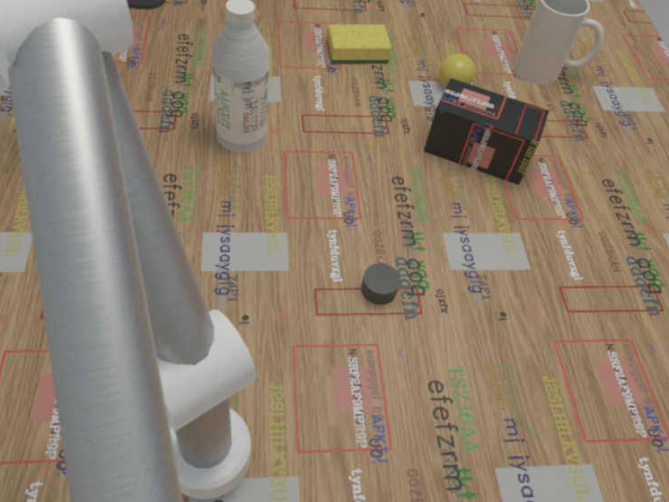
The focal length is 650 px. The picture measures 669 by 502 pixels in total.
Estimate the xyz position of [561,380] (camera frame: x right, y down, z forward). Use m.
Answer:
(0.232, 0.132, 0.670)

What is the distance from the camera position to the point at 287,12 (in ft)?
3.306

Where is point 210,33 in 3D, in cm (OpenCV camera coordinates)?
(-18.2, -31.8, 95.6)

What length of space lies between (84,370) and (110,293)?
34 millimetres

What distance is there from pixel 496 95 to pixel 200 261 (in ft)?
1.369

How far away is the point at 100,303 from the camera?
0.276m

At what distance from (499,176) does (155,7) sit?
0.567 meters

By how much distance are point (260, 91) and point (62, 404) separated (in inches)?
21.38

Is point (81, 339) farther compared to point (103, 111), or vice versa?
point (103, 111)

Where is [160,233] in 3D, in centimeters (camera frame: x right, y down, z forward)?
(-10.1, -1.0, 37.8)

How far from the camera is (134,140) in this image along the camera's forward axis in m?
0.356

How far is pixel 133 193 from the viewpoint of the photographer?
14.20 inches

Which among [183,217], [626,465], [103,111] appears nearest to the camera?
[103,111]

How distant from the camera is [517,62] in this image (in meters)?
0.964

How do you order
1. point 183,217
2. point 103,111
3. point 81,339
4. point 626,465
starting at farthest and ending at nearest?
point 183,217
point 626,465
point 103,111
point 81,339

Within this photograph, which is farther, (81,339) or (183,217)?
(183,217)

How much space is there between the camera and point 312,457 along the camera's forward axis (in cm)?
59.5

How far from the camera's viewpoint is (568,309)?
724 millimetres

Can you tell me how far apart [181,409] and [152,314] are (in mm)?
66

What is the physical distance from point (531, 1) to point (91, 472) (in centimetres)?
106.5

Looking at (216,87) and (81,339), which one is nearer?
(81,339)

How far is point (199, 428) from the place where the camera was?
18.71 inches

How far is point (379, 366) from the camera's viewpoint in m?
0.657
